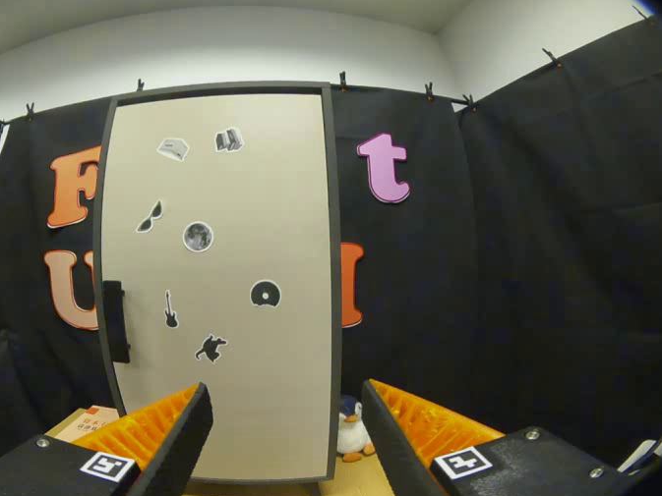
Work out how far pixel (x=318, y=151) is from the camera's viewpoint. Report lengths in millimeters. Roughly 479 mm.
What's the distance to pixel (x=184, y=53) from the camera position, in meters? Roughly 1.087 m.
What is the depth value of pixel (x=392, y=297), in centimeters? Roughly 112.2 cm.
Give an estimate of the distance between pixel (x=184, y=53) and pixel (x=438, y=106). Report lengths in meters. Roughly 1.171 m.
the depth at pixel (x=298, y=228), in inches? Roughly 18.3 in.
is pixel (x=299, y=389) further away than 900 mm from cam Nope.
